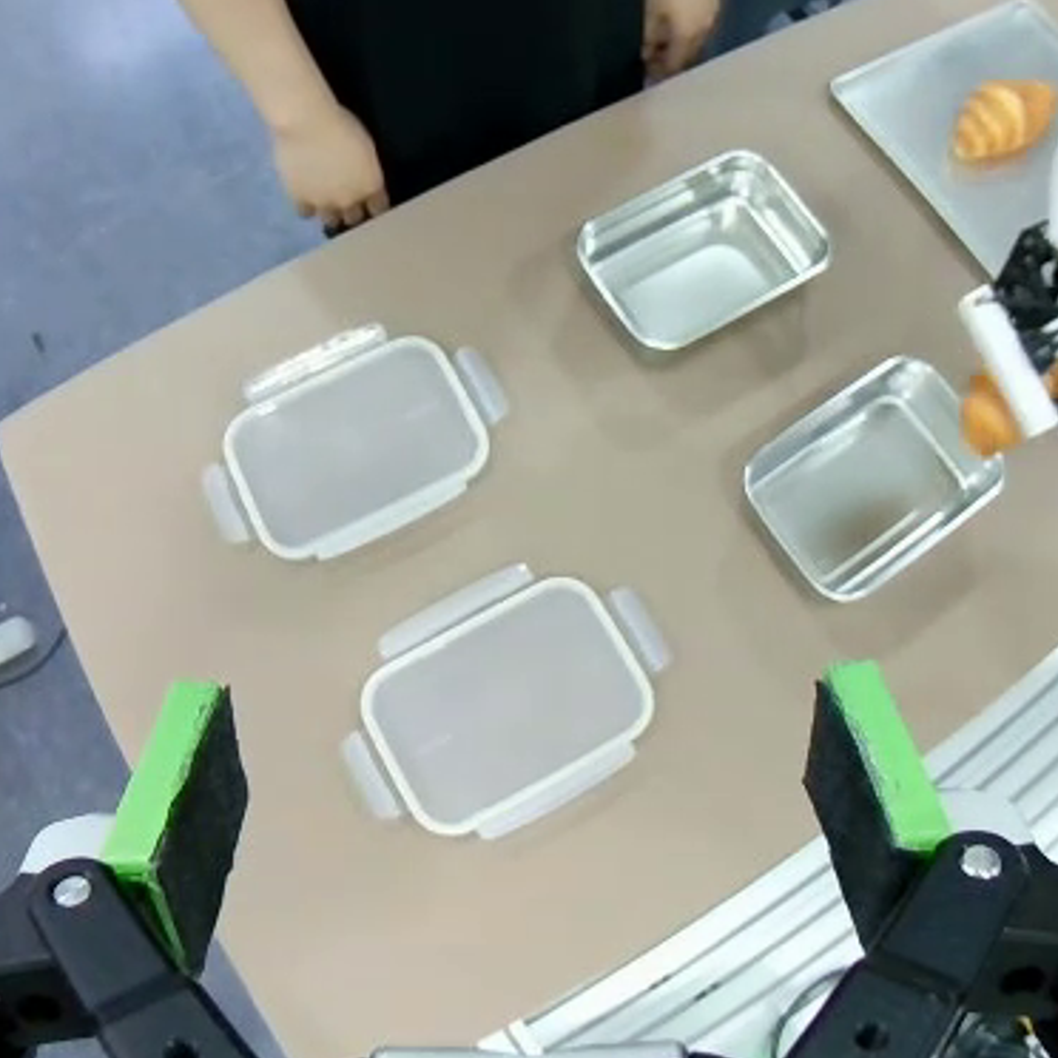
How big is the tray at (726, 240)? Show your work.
Actual span ≈ 18.3 cm
Opposite edges: (603, 303), (798, 197)
Span in the image = √((798 − 603)² + (303 − 197)²) = 222 px
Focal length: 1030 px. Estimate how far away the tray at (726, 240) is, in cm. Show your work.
Depth = focal length × actual span ÷ span in the image = 1030 × 18.3 ÷ 222 = 84.9 cm
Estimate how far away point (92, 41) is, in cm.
207.0
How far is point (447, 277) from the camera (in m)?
0.83
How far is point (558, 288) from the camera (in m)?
0.83
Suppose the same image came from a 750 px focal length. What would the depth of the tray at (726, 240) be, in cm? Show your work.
Depth = focal length × actual span ÷ span in the image = 750 × 18.3 ÷ 222 = 61.8 cm
